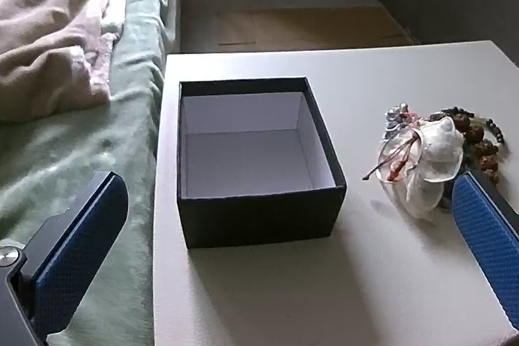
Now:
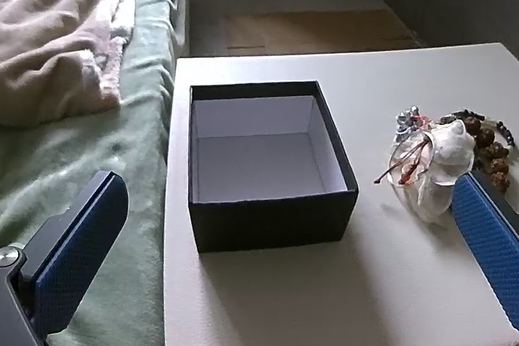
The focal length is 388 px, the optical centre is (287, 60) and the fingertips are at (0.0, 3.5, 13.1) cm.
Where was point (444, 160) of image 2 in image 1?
[432, 157]
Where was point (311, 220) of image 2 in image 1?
[300, 216]
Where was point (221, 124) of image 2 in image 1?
[211, 119]
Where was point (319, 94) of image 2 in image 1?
[308, 91]
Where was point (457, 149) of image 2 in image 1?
[446, 146]
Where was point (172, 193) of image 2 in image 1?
[161, 188]
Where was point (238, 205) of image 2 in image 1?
[227, 200]
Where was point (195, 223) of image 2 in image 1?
[184, 219]
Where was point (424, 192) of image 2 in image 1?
[413, 188]
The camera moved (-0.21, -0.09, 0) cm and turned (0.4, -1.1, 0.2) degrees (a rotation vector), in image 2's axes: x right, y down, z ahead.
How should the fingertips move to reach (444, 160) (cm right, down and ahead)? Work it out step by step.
Same point in image 1: (432, 157)
Lens distortion: too large to triangulate
Depth: about 27.0 cm
Right of the camera: about 11.9 cm
Down from the camera: about 7.6 cm
From the fingertips = (right, down, depth) - fingertips = (11.9, 7.6, 27.0) - (0.0, 3.5, 13.1) = (11.9, 4.1, 13.9) cm
If I closed now, would that point be between the fingertips? no
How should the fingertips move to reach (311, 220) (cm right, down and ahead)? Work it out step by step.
Same point in image 1: (300, 216)
Lens distortion: small
Corrected for the turn = (300, 216) rotated by (-0.4, 1.1, -0.2) degrees = (308, 219)
Disparity in x = 308 - 311 = -3 px, too small to triangulate
Depth: about 22.8 cm
Right of the camera: about 1.5 cm
Down from the camera: about 10.0 cm
From the fingertips = (right, down, depth) - fingertips = (1.5, 10.0, 22.8) - (0.0, 3.5, 13.1) = (1.5, 6.5, 9.7) cm
If I closed now, would that point be between the fingertips? no
